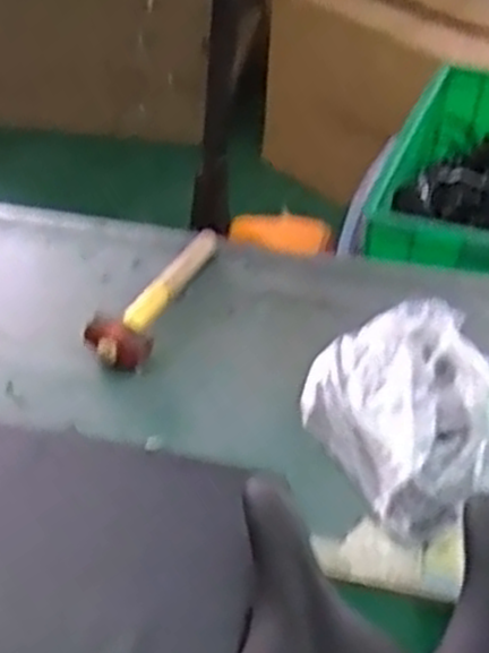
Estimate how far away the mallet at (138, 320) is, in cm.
119.5
